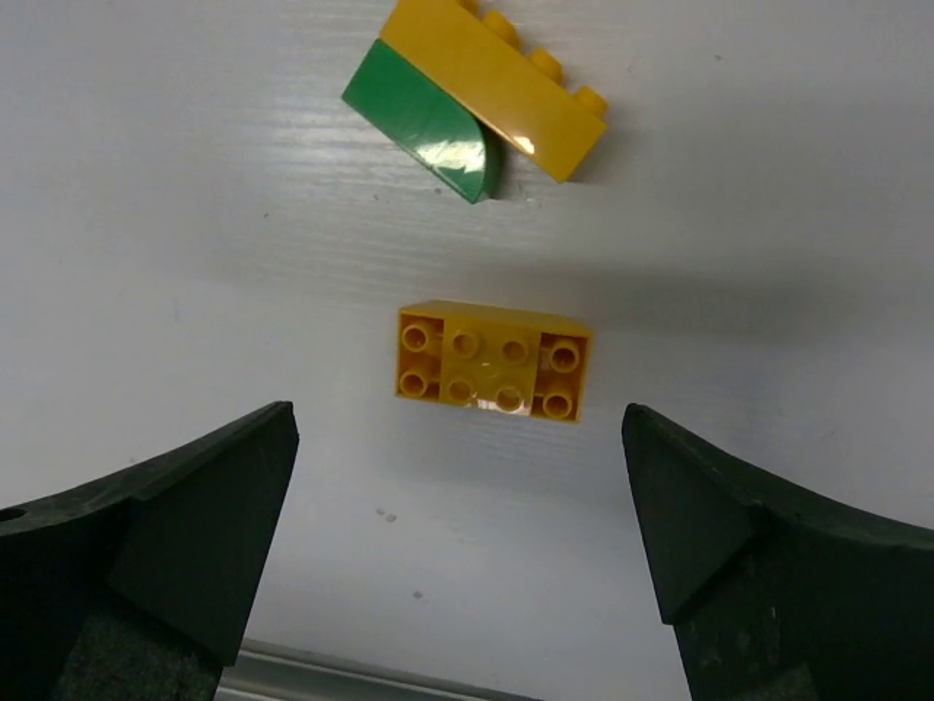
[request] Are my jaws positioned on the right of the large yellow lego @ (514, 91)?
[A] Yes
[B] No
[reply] [B] No
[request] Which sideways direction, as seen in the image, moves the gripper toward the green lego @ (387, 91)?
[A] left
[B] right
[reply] [A] left
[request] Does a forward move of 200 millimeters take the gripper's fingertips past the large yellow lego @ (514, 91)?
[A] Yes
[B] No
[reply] [A] Yes
